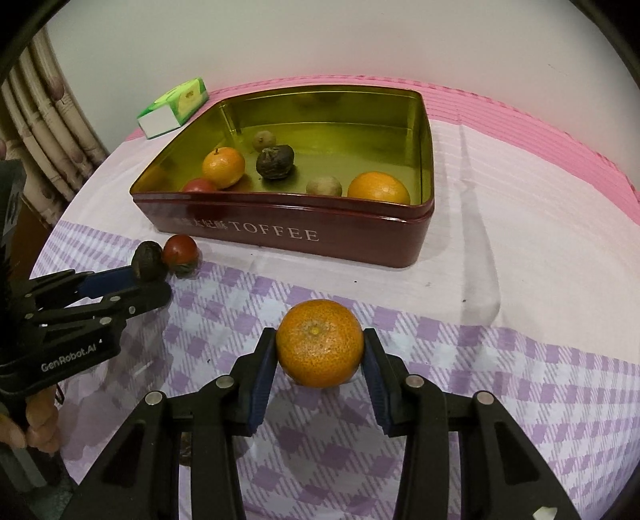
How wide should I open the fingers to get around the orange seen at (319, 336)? 0.039 m
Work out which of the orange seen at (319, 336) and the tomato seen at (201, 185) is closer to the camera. the orange
